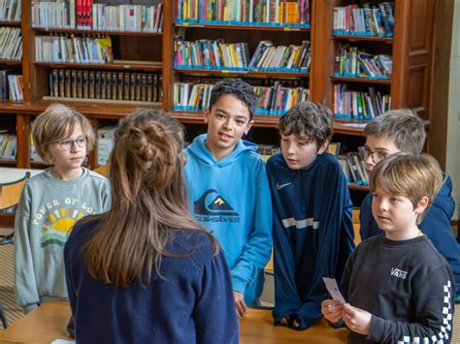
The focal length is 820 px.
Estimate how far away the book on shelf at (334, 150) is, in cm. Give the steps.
Opposite edges: (336, 142), (336, 156)
True size ≈ 9.3 cm
Size in the image = 156 − 142 = 14 px
Depth = focal length × true size / size in the image = 820 × 9.3 / 14 = 544.7 cm
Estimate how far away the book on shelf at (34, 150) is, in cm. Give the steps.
Opposite edges: (30, 134), (42, 162)
True size ≈ 23.2 cm
Size in the image = √((42 − 30)² + (162 − 134)²) = 30 px
Depth = focal length × true size / size in the image = 820 × 23.2 / 30 = 634.1 cm
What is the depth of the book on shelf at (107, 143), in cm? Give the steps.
Opposite edges: (106, 126), (103, 165)
True size ≈ 29.0 cm
Size in the image = √((106 − 103)² + (165 − 126)²) = 39 px
Depth = focal length × true size / size in the image = 820 × 29.0 / 39 = 609.7 cm
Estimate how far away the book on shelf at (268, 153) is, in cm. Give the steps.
Opposite edges: (257, 151), (280, 151)
True size ≈ 16.4 cm
Size in the image = 280 − 257 = 23 px
Depth = focal length × true size / size in the image = 820 × 16.4 / 23 = 584.7 cm
